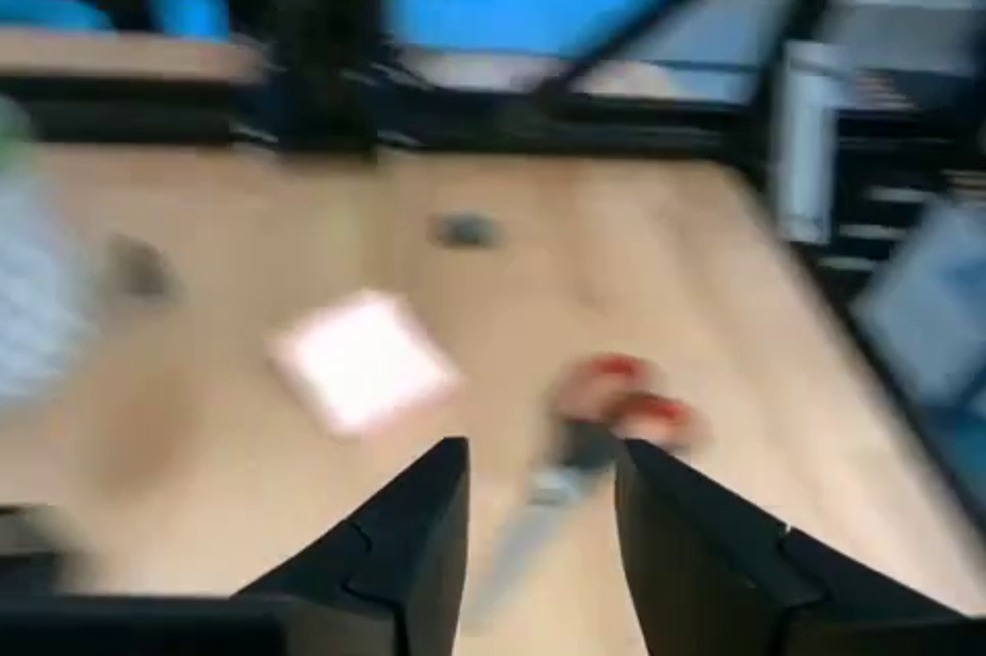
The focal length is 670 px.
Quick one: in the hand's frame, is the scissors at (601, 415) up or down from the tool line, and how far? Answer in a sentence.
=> The up/down move of the end effector in its own frame that lines it up with the scissors at (601, 415) is 109mm down.
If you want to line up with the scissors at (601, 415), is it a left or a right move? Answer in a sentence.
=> The scissors at (601, 415) is positioned to the gripper's right.
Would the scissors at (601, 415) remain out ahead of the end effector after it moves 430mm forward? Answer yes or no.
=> No
